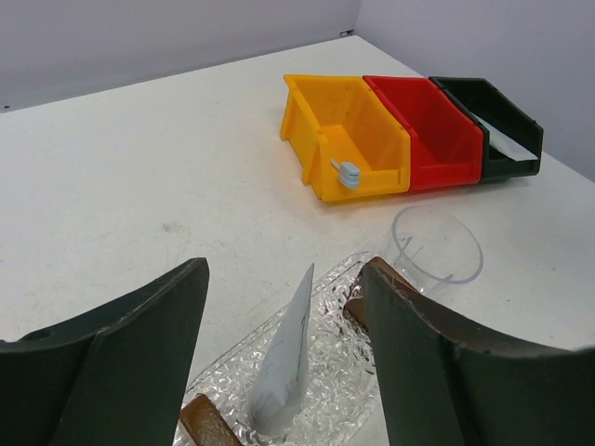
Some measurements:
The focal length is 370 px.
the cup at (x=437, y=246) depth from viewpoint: 0.362 m
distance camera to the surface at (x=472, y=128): 0.489 m
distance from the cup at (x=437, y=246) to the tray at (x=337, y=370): 0.155 m
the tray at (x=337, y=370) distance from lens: 0.318 m
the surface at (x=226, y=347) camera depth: 0.313 m
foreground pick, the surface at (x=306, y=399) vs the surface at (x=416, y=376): The surface at (x=416, y=376)
